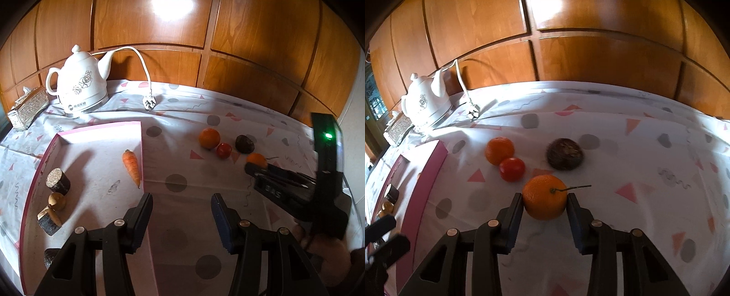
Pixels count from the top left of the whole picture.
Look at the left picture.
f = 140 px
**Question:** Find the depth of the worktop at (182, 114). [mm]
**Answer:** About 305 millimeters

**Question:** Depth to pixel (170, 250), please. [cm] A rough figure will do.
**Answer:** About 13 centimeters

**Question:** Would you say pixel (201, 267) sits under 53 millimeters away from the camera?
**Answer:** No

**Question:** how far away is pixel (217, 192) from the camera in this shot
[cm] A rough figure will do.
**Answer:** About 19 centimeters

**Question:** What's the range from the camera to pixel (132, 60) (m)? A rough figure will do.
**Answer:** About 0.34 meters

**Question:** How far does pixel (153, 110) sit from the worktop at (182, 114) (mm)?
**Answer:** About 76 millimeters

